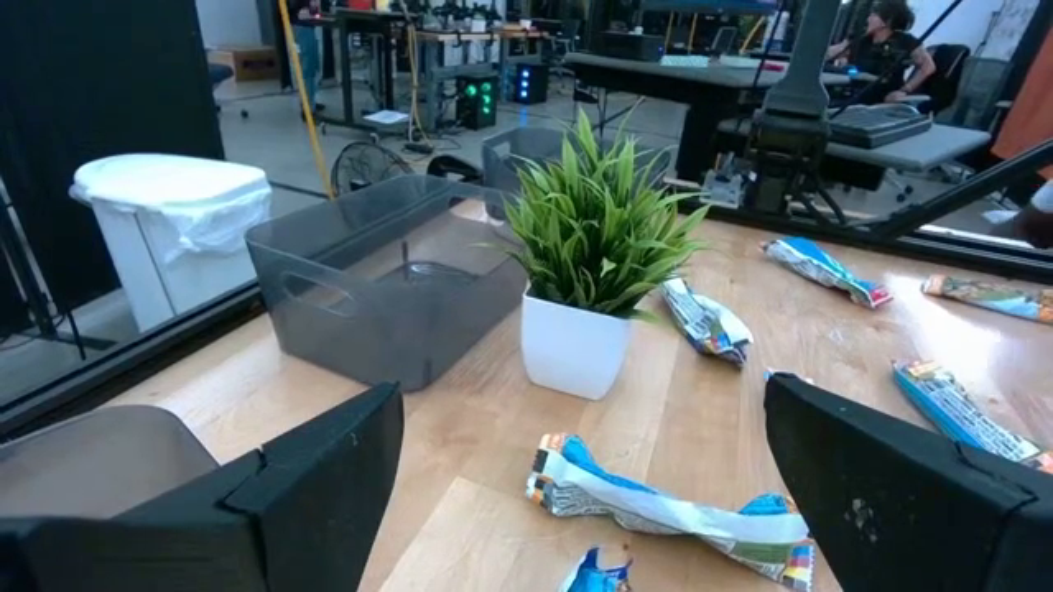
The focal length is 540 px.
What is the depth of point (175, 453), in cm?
19.6
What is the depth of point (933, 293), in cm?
54.6
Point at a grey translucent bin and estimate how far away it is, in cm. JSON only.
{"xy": [389, 286], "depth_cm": 29.2}
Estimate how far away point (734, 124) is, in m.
1.021
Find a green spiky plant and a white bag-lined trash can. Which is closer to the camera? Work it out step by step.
Green spiky plant: pixel (601, 229), depth ≈ 29.4 cm
White bag-lined trash can: pixel (176, 204), depth ≈ 124.3 cm
Depths: 29.4 < 124.3
Closer to the camera: green spiky plant
